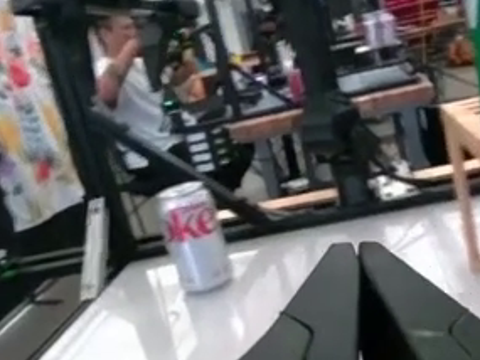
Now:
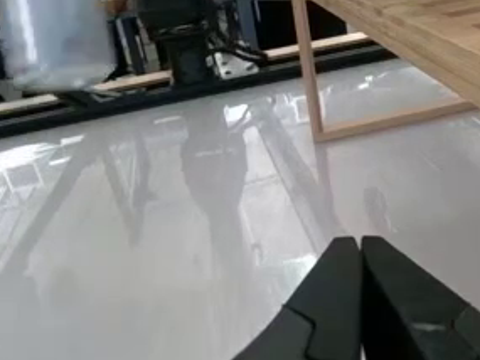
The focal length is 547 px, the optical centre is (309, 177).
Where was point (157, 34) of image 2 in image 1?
[323, 157]
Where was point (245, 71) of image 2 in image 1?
[405, 193]
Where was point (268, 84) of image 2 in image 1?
[429, 206]
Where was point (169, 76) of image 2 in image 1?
[335, 196]
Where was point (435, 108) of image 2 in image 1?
out of view
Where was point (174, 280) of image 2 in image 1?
out of view
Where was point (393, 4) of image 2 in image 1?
out of view
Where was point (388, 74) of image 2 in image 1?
out of view
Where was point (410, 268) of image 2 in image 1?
on the gripper
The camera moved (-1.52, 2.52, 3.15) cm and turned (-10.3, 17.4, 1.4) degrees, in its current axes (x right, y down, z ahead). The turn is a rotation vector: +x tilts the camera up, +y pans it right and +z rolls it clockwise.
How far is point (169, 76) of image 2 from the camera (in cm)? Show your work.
Same point in image 1: (335, 196)
Lens distortion: small
With the camera's turn undone = (335, 196) rotated by (10.3, -17.4, -1.4) degrees = (164, 97)
Shift in y = 97 - 76 = 21 px
Pixels from centre = 97 - 177 = -80 px
Depth = (focal length × move down - pixels from centre × move ahead) / shift = (547 × 2.52 - (-80) × 3.15) / 21 = (1378.44 - (-252)) / 21 = 1630.44 / 21 = 77.6 cm
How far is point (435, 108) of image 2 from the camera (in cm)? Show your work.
Same point in image 1: out of view, so can't triangulate
Depth by eye ≈ 56.7 cm
